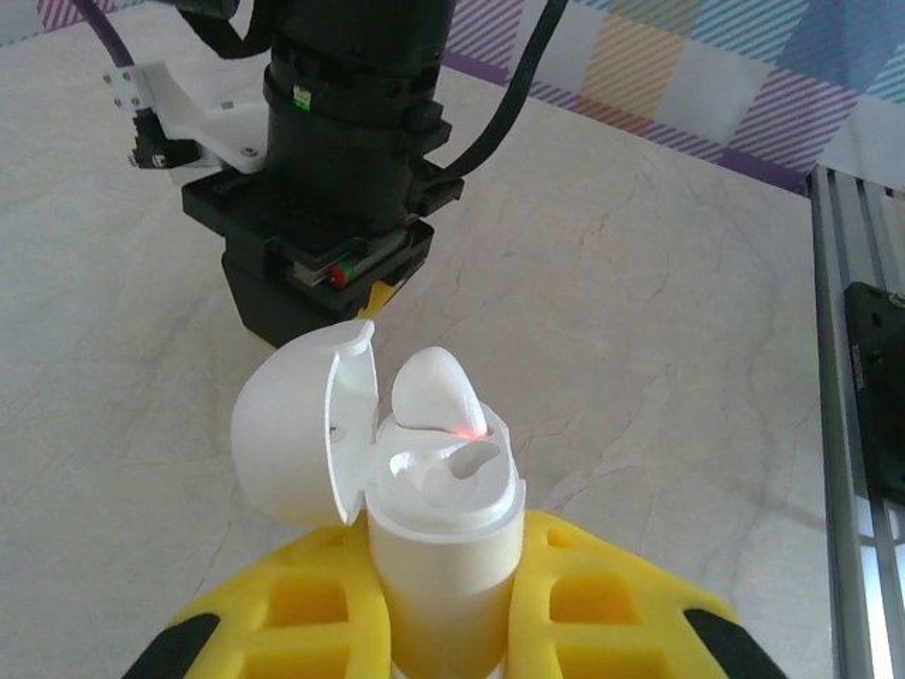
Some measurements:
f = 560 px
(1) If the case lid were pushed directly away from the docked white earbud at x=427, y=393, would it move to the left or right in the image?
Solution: left
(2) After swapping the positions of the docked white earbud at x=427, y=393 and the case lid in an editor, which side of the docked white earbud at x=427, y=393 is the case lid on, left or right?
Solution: right
